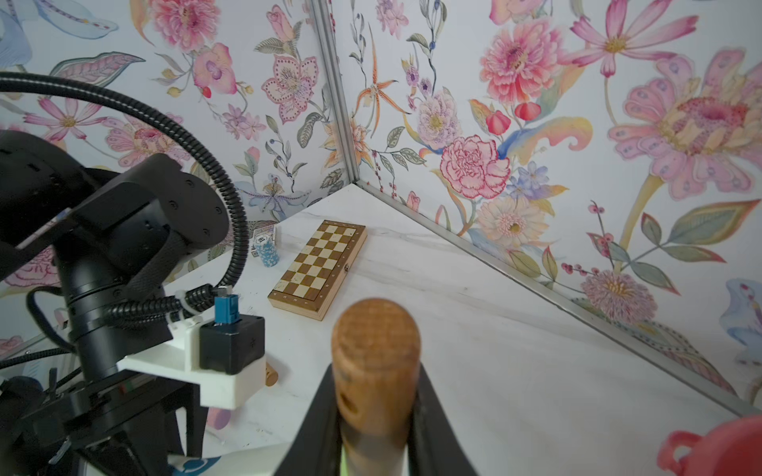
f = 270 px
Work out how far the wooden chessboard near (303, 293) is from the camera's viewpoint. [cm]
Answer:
Around 53.3 cm
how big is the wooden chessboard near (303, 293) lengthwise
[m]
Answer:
Around 0.241 m
